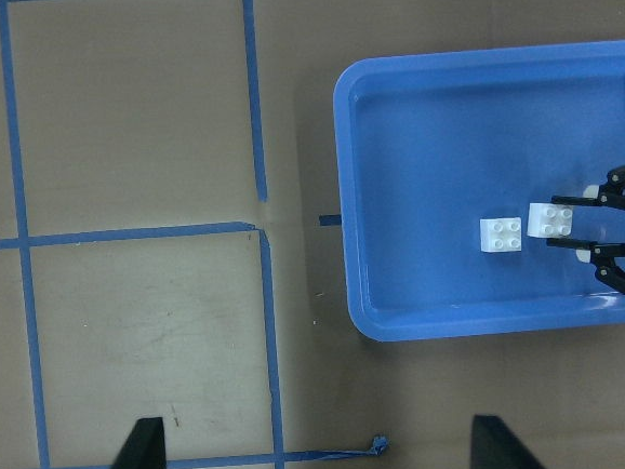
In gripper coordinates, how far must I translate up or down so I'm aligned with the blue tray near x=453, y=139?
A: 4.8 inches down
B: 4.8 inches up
B
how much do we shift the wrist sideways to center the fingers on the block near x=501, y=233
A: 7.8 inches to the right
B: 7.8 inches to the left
A
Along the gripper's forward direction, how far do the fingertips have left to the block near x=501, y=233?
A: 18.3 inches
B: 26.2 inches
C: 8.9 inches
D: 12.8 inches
D
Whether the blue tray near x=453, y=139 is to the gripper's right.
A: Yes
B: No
A
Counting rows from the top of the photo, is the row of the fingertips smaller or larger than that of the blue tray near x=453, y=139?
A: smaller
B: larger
B
